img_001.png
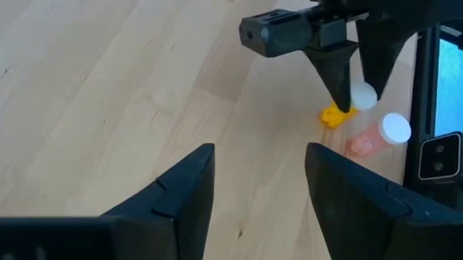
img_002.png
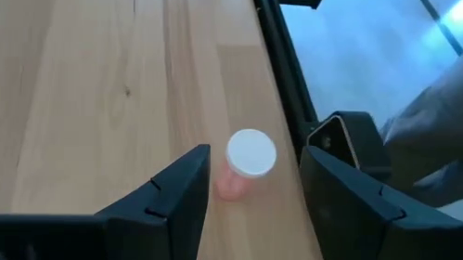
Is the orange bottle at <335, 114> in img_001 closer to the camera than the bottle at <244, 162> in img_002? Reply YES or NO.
NO.
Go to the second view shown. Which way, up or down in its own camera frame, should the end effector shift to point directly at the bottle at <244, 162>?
down
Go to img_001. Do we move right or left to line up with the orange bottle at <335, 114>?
right
